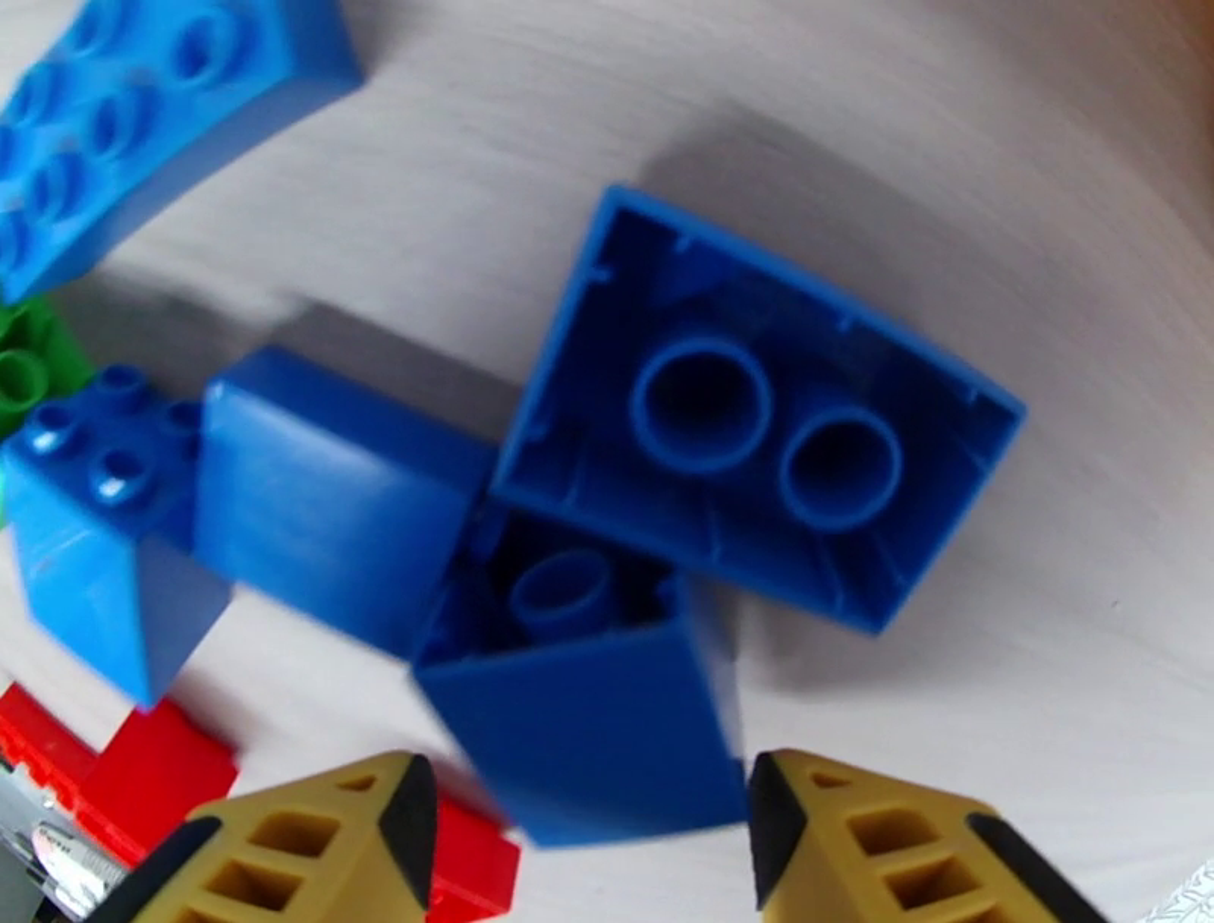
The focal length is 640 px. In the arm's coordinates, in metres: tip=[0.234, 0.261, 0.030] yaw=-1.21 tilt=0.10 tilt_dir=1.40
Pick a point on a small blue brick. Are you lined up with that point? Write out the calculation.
Small blue brick: pixel (103, 463)
Where the gripper would land: (623, 708)
Gap right in the image ≈ -0.064 m
Gap up in the image ≈ 0.057 m
Image right, in the arm's axes = (cos(yaw), sin(yaw)) = (cos(-1.21), sin(-1.21)) = (0.353, -0.936)
Image up, in the arm's axes = (-sin(yaw), cos(yaw)) = (0.936, 0.353)
Move = gap right × image right + gap up × image up = -0.064 × (0.353, -0.936) + 0.057 × (0.936, 0.353) = (0.031, 0.080) m
Target = tip + move = (0.234, 0.261) + (0.031, 0.080) = (0.265, 0.341) m
Distance to move = √(0.031² + 0.080²) = 0.086 m
Lined up (within 0.02 m)? 0.086 ≥ 0.02, so no
